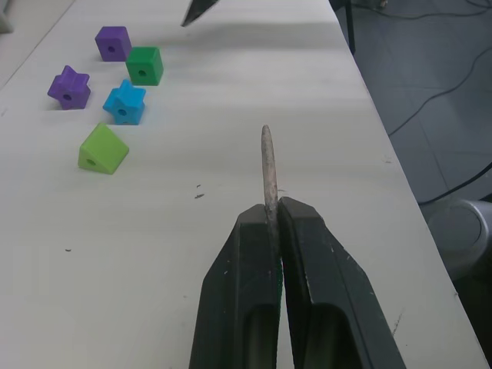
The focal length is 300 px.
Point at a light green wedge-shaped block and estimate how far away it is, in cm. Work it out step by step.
Position in the image: (103, 151)
Opposite edges: (88, 169), (115, 136)
Apparent size = √((115 - 88)² + (169 - 136)²) = 43 px
Physical size ≈ 3.5 cm
Depth = focal length × physical size / apparent size = 300 × 3.5 / 43 = 24.4 cm
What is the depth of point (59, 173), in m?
0.25
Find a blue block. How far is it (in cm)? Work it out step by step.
Position in the image: (125, 105)
Opposite edges: (116, 124), (135, 87)
Apparent size = √((135 - 116)² + (124 - 87)²) = 42 px
Physical size ≈ 3.8 cm
Depth = focal length × physical size / apparent size = 300 × 3.8 / 42 = 27.1 cm
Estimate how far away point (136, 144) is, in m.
0.27
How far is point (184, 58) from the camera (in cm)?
35.5
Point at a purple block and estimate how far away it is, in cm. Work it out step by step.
Position in the image: (113, 42)
Opposite edges: (113, 26), (113, 61)
Apparent size = 61 - 26 = 35 px
Physical size ≈ 3.9 cm
Depth = focal length × physical size / apparent size = 300 × 3.9 / 35 = 33.4 cm
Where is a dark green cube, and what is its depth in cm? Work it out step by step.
Position in the image: (144, 61)
Opposite edges: (127, 66), (162, 66)
Apparent size = 162 - 127 = 35 px
Physical size ≈ 3.7 cm
Depth = focal length × physical size / apparent size = 300 × 3.7 / 35 = 31.7 cm
